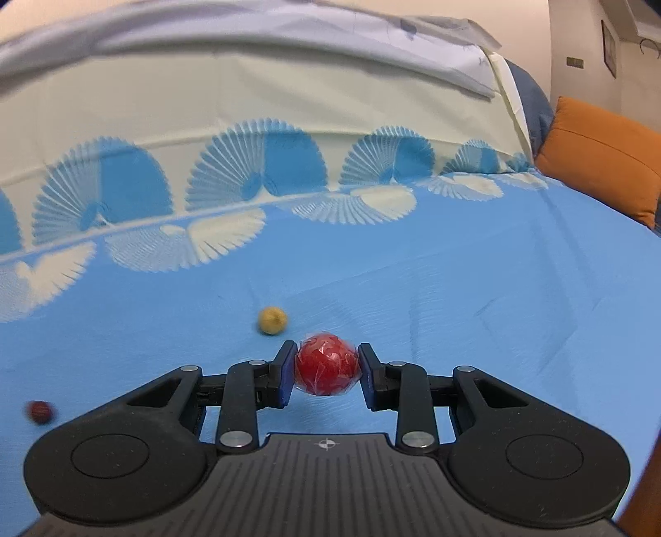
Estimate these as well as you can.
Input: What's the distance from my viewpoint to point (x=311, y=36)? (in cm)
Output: That's 46.0 cm.
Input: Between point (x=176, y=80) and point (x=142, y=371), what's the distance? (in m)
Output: Around 0.467 m.
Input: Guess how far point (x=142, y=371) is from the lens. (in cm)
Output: Close to 22.6 cm.
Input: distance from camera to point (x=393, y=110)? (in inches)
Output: 23.8 in or so.
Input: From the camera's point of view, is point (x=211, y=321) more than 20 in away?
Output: No.
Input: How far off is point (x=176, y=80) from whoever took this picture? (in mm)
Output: Depth: 403 mm.
